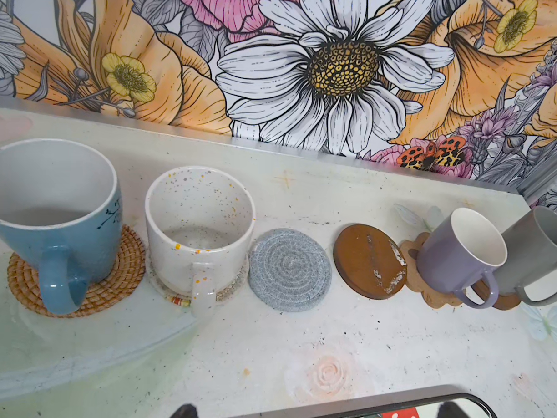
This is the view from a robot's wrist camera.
Which one is less deep in the scene, the white cup at pixel x=199, y=203 or the grey cup at pixel x=544, y=243? Answer: the white cup
Can I get the width of the grey-blue coaster at pixel x=290, y=264? Use metres. A rough figure will do. Answer: ~0.10 m
Tell me the distance from the camera to the lavender cup at pixel x=463, y=251. Use metres. A rough figure will do. Answer: ~0.38 m
